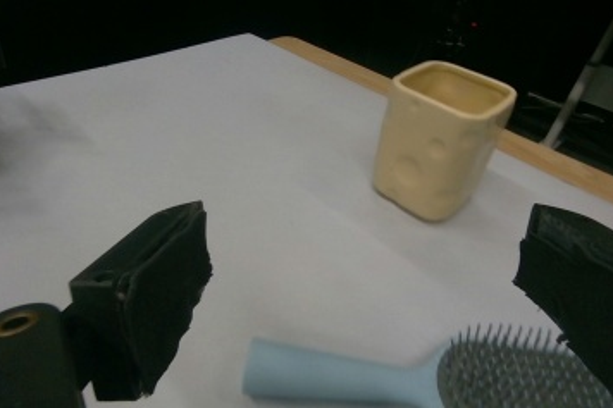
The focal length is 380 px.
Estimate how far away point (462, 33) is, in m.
1.72
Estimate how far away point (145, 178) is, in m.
0.35
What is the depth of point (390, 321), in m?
0.26
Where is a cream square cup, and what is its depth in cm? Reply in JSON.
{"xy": [438, 138], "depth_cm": 28.0}
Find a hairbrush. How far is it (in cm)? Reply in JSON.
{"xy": [407, 377], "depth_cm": 21.5}
